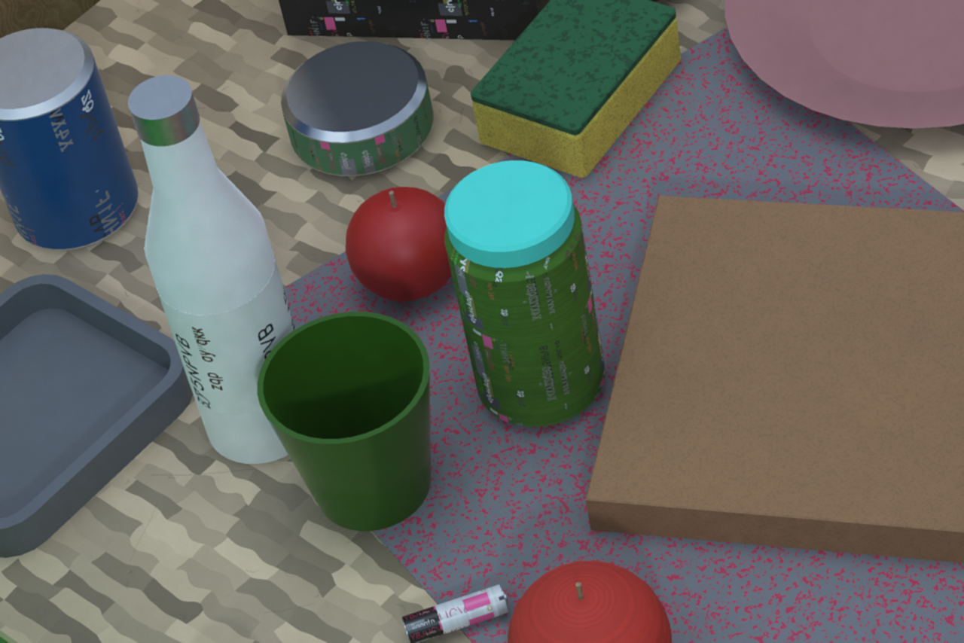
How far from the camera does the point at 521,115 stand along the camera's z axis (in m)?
1.399

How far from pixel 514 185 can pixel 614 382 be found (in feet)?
0.397

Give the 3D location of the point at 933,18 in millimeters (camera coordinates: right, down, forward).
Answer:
(262, -176, 1455)

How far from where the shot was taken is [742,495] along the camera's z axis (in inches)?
47.66

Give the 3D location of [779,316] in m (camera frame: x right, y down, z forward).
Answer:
(0.152, -0.003, 1.285)

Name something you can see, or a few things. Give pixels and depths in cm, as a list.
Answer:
- bottle [210, 271]: 120.0 cm
- jar [524, 293]: 121.2 cm

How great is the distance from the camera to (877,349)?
126.1 cm

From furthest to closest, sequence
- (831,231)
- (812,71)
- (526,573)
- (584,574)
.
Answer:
(812,71) > (831,231) > (526,573) > (584,574)

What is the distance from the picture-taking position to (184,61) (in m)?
1.531

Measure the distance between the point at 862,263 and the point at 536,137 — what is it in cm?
21.0

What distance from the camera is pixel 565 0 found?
1456mm

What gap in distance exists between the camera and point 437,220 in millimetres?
1334

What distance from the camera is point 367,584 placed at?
1.241m

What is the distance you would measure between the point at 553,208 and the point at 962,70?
1.094ft

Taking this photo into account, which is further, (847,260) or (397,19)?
(397,19)

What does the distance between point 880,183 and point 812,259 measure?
0.092 m

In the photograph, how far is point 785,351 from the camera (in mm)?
1269

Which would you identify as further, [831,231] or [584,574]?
[831,231]
